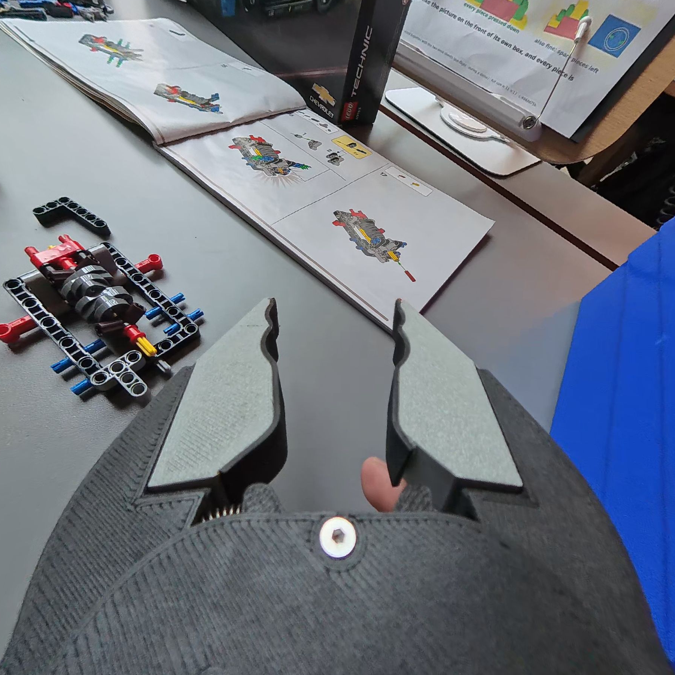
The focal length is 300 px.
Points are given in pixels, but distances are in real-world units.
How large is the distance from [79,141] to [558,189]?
1.795ft

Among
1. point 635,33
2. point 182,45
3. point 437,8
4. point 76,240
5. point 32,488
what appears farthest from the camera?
point 182,45

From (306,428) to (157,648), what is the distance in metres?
0.13

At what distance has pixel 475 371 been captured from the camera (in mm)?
92

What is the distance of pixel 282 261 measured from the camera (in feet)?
0.75

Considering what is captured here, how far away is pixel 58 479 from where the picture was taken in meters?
0.13

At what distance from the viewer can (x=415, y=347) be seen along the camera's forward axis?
0.333 ft

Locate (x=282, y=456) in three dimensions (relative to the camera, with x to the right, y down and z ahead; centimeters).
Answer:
(-1.4, 3.0, 7.6)

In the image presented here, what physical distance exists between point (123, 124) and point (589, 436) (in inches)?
16.74

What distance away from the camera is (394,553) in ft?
0.16

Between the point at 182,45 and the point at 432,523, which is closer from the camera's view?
the point at 432,523

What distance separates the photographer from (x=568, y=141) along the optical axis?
30.7cm

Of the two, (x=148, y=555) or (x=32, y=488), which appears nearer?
(x=148, y=555)

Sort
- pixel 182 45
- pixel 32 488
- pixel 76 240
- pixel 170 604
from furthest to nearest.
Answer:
pixel 182 45
pixel 76 240
pixel 32 488
pixel 170 604

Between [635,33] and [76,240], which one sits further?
[635,33]

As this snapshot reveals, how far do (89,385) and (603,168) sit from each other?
2.21m

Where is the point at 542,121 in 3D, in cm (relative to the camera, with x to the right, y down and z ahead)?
(21.1, -22.2, 30.5)

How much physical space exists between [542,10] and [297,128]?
26.4cm

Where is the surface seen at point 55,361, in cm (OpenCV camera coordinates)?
(-14.6, 1.2, 15.7)

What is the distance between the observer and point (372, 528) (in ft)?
0.17

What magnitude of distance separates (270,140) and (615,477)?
365mm

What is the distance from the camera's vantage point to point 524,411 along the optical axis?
0.08 meters

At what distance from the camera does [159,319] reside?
18.2 centimetres
